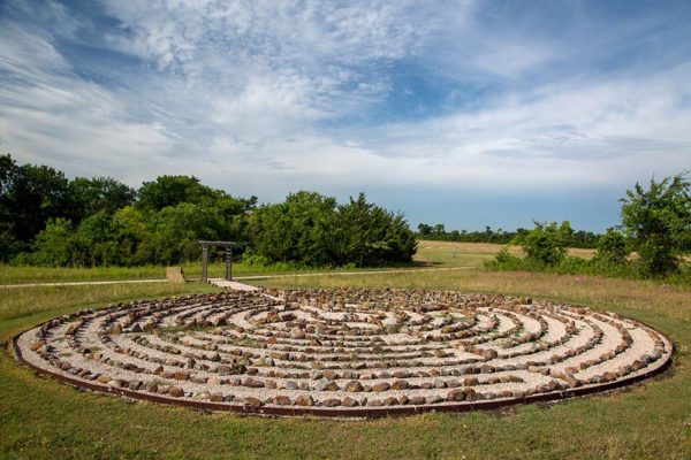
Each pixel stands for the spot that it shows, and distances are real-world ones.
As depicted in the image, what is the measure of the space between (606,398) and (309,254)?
31755 millimetres

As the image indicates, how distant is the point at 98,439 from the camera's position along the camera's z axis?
22.2ft

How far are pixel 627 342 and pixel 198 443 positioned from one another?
1121cm

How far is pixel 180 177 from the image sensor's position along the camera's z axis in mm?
65812

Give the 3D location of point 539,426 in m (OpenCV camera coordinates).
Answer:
(2.74, 2.78, 7.54)

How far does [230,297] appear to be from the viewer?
68.1ft

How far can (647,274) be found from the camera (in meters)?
28.9

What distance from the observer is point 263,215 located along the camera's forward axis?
50.5 m

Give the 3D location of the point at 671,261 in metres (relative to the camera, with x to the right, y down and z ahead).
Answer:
(17.32, 1.68, 28.31)

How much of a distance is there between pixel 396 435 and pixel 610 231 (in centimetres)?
2987

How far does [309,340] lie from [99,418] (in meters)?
6.08

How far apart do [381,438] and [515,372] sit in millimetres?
4517

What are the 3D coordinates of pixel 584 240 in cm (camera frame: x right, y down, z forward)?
(3196, 146, 7138)

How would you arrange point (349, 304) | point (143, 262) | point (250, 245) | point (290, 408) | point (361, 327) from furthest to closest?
1. point (250, 245)
2. point (143, 262)
3. point (349, 304)
4. point (361, 327)
5. point (290, 408)

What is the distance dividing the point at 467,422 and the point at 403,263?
3996 cm

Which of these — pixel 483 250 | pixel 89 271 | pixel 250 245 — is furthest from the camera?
pixel 483 250

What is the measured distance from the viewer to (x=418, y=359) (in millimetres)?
11492

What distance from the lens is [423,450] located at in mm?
6680

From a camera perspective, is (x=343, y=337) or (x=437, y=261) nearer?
(x=343, y=337)

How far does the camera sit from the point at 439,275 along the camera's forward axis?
3247cm

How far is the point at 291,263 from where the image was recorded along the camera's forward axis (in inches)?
1539

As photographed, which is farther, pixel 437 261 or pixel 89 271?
pixel 437 261

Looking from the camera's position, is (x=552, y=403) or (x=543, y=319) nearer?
(x=552, y=403)
